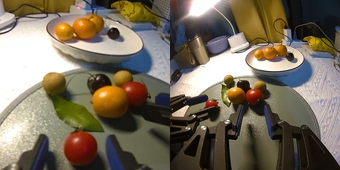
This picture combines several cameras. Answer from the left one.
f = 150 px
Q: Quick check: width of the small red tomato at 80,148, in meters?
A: About 0.026 meters
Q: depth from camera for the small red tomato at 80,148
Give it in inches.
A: About 4.3 inches
